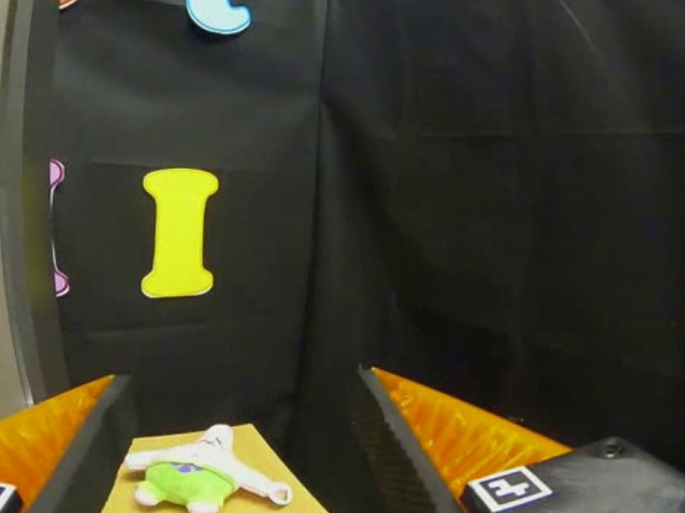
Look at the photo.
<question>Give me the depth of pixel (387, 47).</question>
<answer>95.7 cm.</answer>
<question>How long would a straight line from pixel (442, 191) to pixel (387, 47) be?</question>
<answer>39.2 cm.</answer>
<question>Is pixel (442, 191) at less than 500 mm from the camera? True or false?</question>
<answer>False.</answer>
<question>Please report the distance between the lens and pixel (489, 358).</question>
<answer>84.1 cm.</answer>
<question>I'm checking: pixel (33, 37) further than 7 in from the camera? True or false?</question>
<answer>True.</answer>
